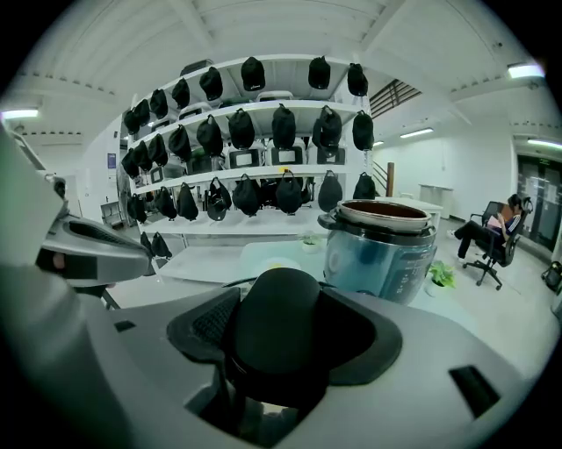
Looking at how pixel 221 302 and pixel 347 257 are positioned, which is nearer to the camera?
pixel 221 302

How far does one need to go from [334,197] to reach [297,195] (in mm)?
223

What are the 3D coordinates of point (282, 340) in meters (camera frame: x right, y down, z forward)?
(0.002, 0.078, 0.072)

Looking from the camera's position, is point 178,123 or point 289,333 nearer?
point 289,333

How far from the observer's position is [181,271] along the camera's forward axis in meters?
1.13

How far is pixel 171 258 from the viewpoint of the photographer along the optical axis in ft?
4.41

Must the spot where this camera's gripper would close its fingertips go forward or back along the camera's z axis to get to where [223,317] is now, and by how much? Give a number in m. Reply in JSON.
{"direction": "back", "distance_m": 0.023}

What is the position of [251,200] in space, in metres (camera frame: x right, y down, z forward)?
(-0.169, -0.145, 0.775)

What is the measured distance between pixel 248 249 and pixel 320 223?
38.4cm

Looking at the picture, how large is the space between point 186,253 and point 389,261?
190.4 centimetres

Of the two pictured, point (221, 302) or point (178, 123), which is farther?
point (178, 123)

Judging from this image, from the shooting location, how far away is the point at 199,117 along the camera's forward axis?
2.183 feet

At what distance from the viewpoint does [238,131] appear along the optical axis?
25.30 inches

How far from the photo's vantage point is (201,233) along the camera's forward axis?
938mm

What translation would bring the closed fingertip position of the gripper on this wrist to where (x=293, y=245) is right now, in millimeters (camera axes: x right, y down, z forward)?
(69, 39, 481)

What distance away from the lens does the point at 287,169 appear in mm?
778

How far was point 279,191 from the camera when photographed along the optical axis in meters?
0.78

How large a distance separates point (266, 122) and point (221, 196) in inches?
27.29

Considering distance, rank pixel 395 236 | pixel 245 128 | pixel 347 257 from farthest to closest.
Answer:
pixel 245 128 > pixel 347 257 > pixel 395 236

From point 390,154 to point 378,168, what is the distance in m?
0.93

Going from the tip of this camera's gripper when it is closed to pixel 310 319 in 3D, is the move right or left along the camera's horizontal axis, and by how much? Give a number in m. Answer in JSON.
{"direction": "right", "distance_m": 0.031}

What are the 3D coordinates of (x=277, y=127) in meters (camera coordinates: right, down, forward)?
(-0.011, -0.540, 0.641)

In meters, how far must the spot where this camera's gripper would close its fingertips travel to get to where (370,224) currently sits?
0.20

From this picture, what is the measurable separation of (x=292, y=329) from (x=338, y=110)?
106.6cm

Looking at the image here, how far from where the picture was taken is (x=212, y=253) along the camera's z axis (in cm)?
149.6

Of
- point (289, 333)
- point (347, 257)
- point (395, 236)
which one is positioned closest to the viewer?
point (289, 333)

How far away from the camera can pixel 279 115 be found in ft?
2.00
